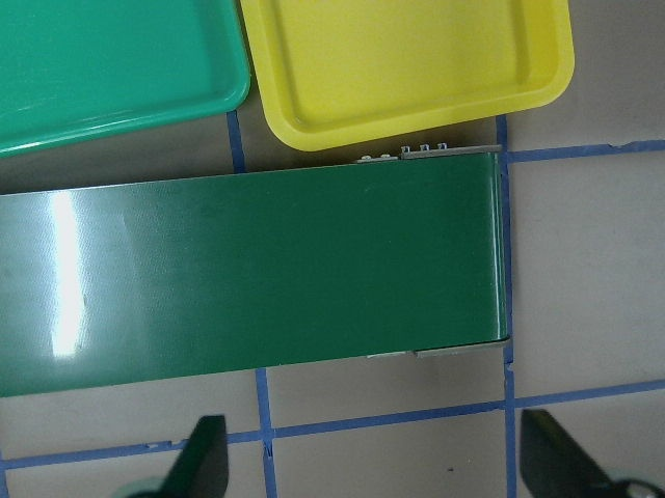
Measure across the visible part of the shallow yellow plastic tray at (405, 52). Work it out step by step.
Physical size ≈ 26.1 cm
Opposite edges: (257, 75), (573, 75)
Apparent size = 573 - 257 = 316 px
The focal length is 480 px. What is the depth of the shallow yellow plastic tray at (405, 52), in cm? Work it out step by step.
Distance from the camera = focal length * physical size / apparent size = 480 * 26.1 / 316 = 39.6 cm
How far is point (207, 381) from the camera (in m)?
0.45
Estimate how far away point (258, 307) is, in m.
0.37
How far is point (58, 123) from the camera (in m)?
0.40
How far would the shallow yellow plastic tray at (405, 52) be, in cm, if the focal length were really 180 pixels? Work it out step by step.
Distance from the camera = focal length * physical size / apparent size = 180 * 26.1 / 316 = 14.9 cm
